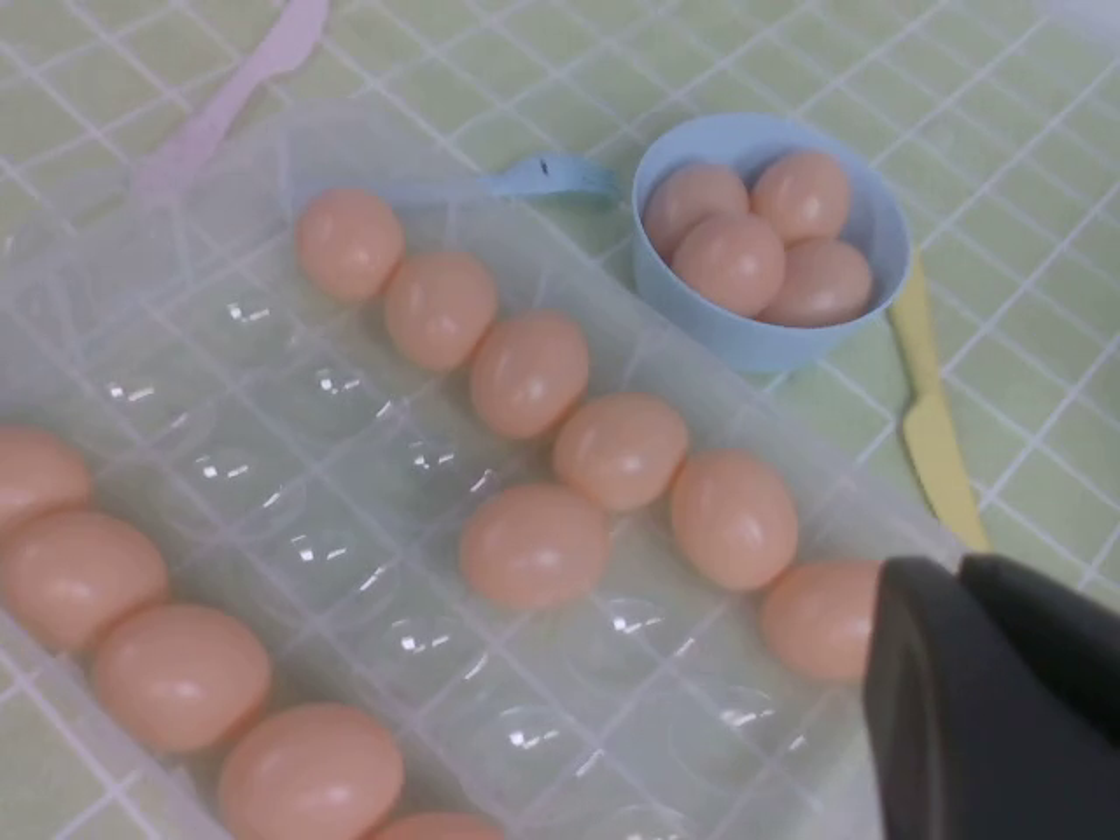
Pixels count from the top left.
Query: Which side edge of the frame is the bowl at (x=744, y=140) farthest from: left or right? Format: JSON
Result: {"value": "left"}
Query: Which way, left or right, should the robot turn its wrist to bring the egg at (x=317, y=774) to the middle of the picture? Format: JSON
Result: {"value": "left"}
